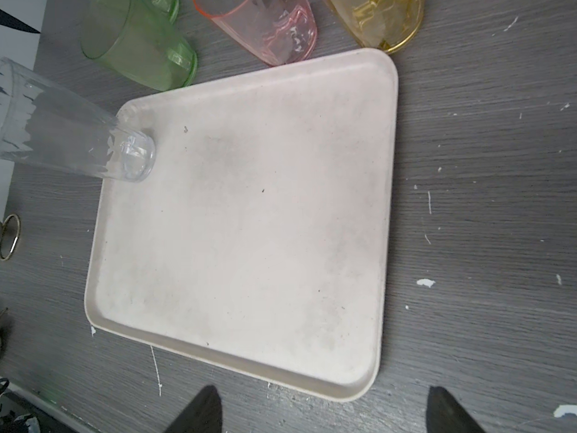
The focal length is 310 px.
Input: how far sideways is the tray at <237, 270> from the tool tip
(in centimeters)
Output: Left 9.3 cm
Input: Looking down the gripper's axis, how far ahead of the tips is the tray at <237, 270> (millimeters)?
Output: Roughly 190 mm
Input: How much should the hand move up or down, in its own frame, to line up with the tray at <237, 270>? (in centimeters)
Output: Down 8.7 cm
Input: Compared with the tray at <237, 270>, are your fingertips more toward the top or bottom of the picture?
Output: Bottom
